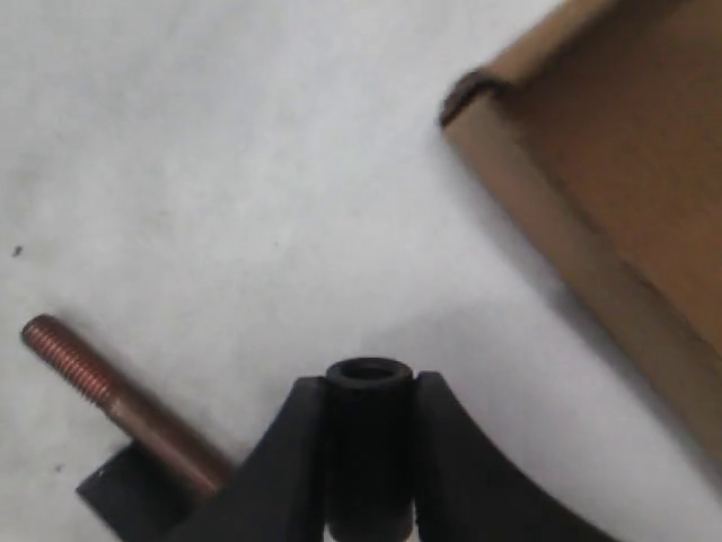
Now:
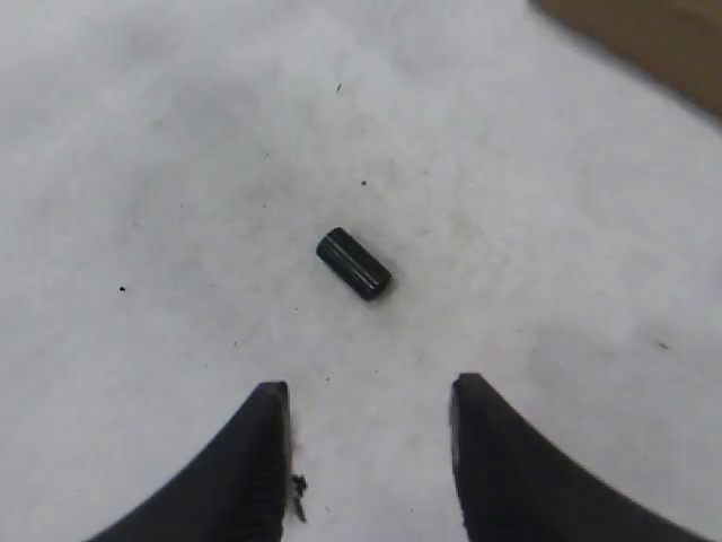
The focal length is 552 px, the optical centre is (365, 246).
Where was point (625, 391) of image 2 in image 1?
out of view
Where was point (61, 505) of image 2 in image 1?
out of view
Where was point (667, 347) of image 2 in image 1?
out of view
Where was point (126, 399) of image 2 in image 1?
out of view
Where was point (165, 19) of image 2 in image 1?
out of view
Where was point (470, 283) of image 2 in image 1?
out of view
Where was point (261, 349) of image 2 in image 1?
out of view
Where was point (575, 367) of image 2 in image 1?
out of view
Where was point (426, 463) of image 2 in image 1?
out of view
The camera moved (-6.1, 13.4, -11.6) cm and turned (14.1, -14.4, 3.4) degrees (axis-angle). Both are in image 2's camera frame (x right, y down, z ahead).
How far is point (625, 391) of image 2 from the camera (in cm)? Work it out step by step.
In image 1: out of view, so can't triangulate
Depth ≈ 22.2 cm
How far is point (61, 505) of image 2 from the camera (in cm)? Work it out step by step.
In image 1: out of view, so can't triangulate
Depth ≈ 25.4 cm
